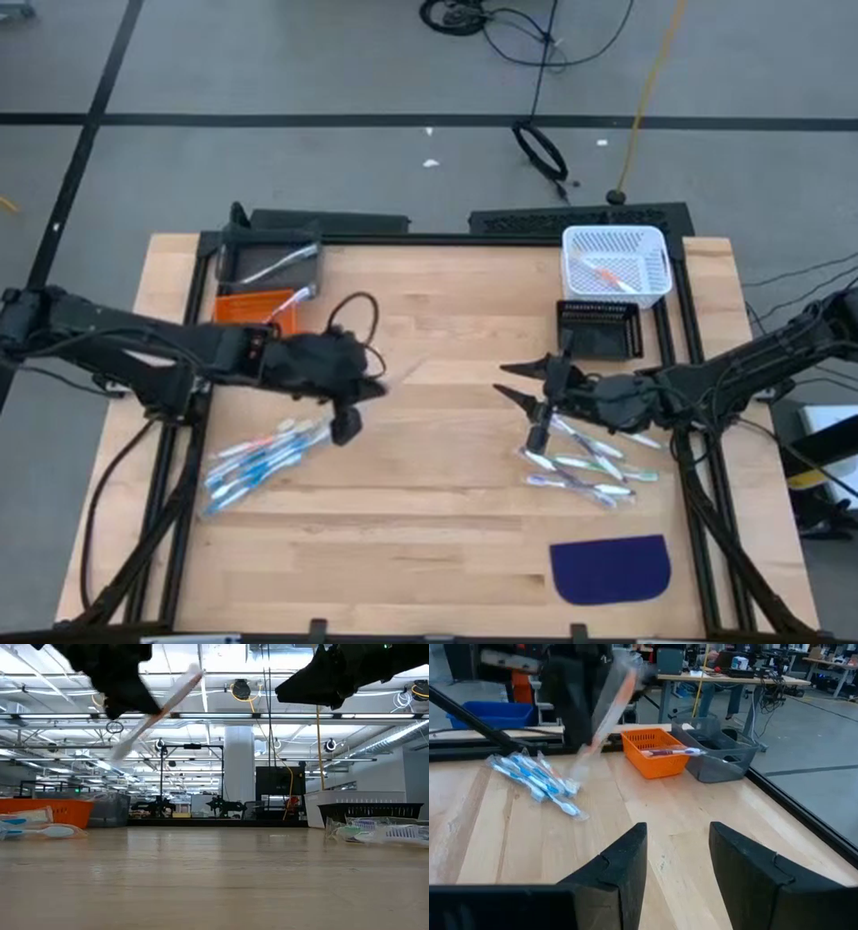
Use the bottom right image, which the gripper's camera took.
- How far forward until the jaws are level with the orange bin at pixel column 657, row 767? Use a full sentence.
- The fingertips would come level with the orange bin at pixel column 657, row 767 after a forward move of 41.2 cm.
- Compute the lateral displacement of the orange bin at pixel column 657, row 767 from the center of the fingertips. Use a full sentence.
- The TCP must translate sideways to align with the orange bin at pixel column 657, row 767, by 0.2 cm to the left.
